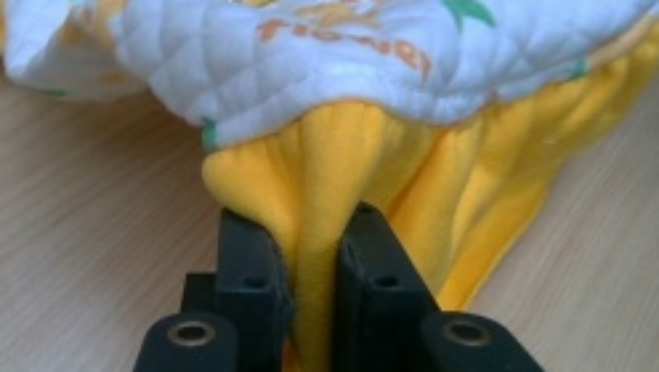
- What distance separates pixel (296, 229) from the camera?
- about 9.6 cm
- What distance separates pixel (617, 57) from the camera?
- about 16.1 cm
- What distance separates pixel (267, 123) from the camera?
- about 9.7 cm
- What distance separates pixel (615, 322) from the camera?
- about 23.4 cm
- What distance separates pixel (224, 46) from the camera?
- about 10.1 cm
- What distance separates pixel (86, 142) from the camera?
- about 19.1 cm
